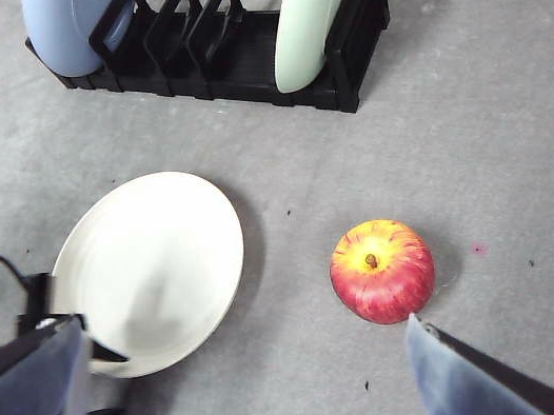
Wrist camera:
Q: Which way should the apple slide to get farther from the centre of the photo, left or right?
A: right
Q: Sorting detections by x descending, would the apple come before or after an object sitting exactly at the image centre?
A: before
